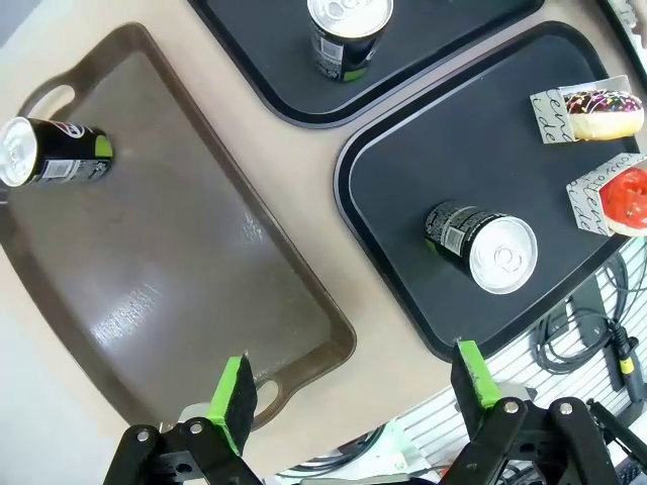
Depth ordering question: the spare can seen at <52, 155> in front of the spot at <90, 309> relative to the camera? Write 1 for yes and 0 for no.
1
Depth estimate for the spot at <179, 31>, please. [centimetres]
29.1 centimetres
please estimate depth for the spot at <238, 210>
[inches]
12.8 inches
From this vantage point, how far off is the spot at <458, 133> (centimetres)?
31.5 centimetres
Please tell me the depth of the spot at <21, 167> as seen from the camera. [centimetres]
19.7 centimetres
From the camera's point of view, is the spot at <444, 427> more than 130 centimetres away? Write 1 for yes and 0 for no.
0
